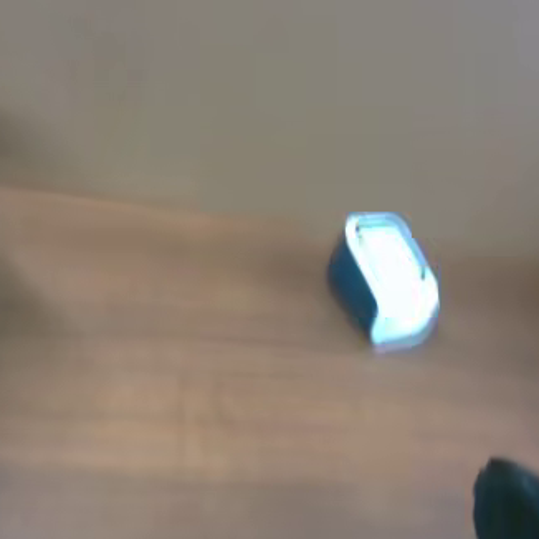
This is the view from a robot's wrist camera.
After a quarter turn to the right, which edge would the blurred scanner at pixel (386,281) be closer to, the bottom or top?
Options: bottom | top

bottom

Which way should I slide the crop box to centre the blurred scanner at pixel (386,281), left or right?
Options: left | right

right

